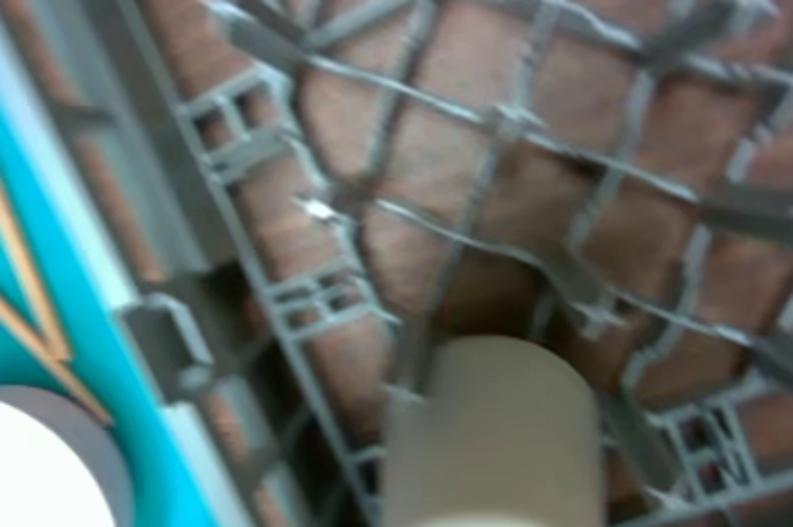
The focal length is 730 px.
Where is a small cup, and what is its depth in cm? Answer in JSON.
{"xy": [492, 478], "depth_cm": 18.8}
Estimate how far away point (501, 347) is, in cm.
23.8
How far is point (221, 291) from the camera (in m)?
0.250
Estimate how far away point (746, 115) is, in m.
0.228
